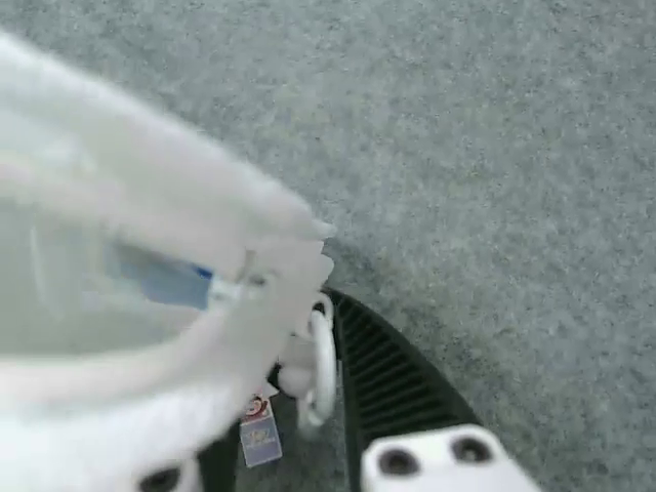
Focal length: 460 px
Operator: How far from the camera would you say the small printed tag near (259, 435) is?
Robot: 8.2 inches
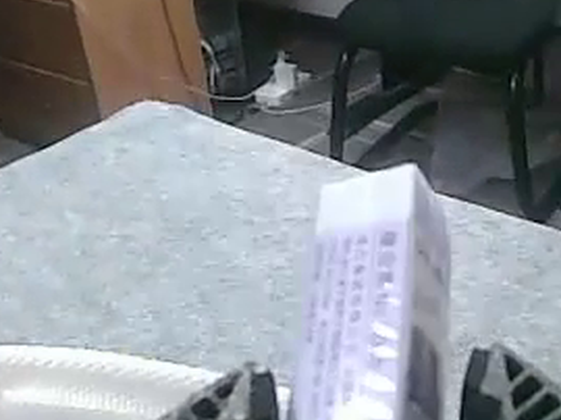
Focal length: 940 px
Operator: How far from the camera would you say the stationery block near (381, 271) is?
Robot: 5.5 inches
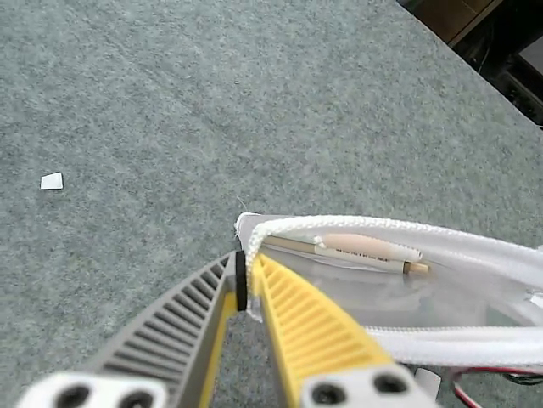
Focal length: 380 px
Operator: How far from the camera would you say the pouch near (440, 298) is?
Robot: 7.4 inches
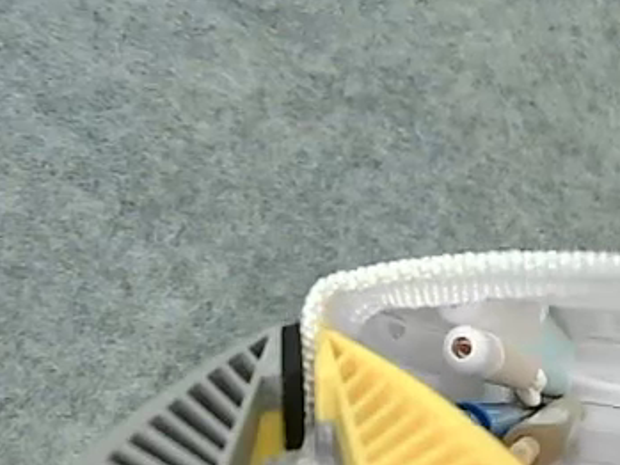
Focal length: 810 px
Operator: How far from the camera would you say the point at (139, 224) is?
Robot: 11.6 inches
